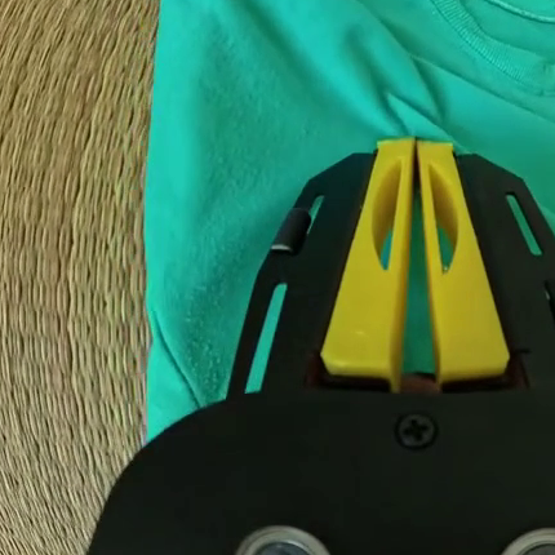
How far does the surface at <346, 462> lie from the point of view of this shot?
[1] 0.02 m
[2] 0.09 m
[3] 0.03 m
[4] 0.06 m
[4] 0.06 m
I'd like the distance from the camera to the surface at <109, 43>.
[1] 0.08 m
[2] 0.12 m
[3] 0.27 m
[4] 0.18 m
[4] 0.18 m
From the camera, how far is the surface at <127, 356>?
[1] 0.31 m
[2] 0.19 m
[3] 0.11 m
[2] 0.19 m
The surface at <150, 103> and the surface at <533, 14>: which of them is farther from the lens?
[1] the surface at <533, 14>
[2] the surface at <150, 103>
[1] the surface at <533, 14>
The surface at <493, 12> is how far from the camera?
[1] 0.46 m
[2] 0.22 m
[2] 0.22 m
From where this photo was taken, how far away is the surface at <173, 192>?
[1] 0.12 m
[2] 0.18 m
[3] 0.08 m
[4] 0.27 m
[2] 0.18 m
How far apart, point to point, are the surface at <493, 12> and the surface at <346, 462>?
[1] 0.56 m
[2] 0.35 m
[2] 0.35 m
